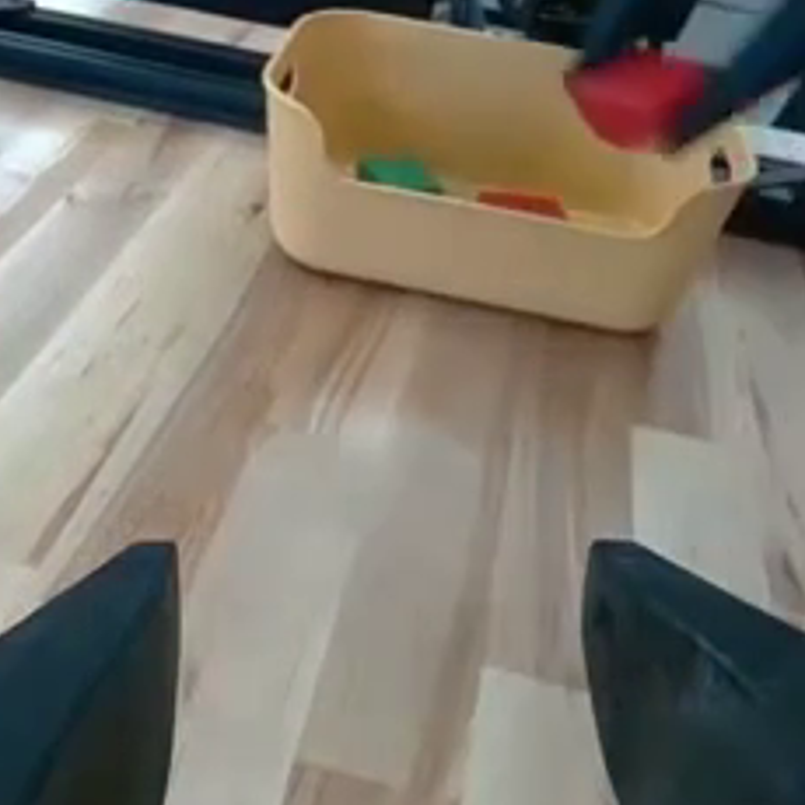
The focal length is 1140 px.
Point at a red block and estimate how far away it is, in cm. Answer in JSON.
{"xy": [642, 96], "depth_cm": 35.5}
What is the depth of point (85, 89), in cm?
63.3
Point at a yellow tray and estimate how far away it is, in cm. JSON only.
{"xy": [495, 176], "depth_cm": 57.3}
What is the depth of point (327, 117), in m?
0.56
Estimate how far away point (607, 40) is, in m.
0.37
